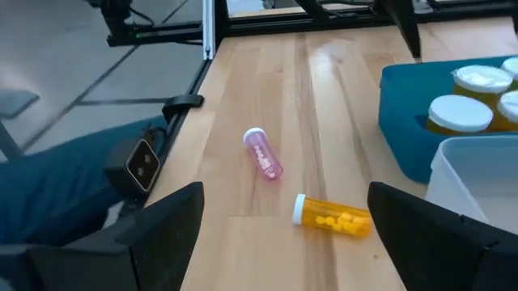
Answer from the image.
Someone behind the camera is looking at the slim pink bottle at (254, 137). Which way should they turn their head to see the white cap at (459, 113), left or right?
Answer: right
Counting sideways only, which of the slim pink bottle at (254, 137) or the white cap at (459, 113) sits farther from the right side of the frame?
Answer: the slim pink bottle
